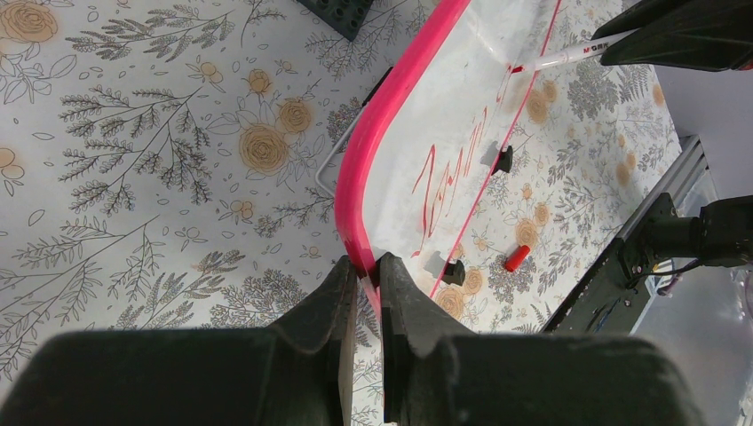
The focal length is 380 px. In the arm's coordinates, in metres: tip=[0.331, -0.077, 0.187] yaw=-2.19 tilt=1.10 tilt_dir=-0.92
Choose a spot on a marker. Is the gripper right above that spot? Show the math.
Marker: at (589, 49)
Spot straight below the gripper: (262, 268)
Error right in the picture ~ 0.156 m
Error up in the picture ~ 0.139 m
Picture right, in the arm's axes = (cos(yaw), sin(yaw)) = (cos(-2.19), sin(-2.19)) = (-0.580, -0.814)
Picture up, in the arm's axes = (-sin(yaw), cos(yaw)) = (0.814, -0.580)
Move = error right * picture right + error up * picture up = 0.156 * (-0.580, -0.814) + 0.139 * (0.814, -0.580) = (0.023, -0.208) m
Target = tip + move = (0.331, -0.077) + (0.023, -0.208) = (0.354, -0.285) m
Length of the move = sqrt(0.023**2 + (-0.208)**2) = 0.209 m
Lined up (within 0.02 m)? 0.209 >= 0.02, so no
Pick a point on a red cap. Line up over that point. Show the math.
Red cap: at (516, 259)
Spot straight below the gripper: (262, 268)
Error right in the picture ~ 0.290 m
Error up in the picture ~ 0.012 m
Picture right, in the arm's axes = (cos(yaw), sin(yaw)) = (cos(-2.19), sin(-2.19)) = (-0.580, -0.814)
Picture up, in the arm's axes = (-sin(yaw), cos(yaw)) = (0.814, -0.580)
Move = error right * picture right + error up * picture up = 0.290 * (-0.580, -0.814) + 0.012 * (0.814, -0.580) = (-0.158, -0.243) m
Target = tip + move = (0.331, -0.077) + (-0.158, -0.243) = (0.173, -0.320) m
Length of the move = sqrt((-0.158)**2 + (-0.243)**2) = 0.290 m
Lined up before the move (within 0.02 m)? 0.290 >= 0.02, so no
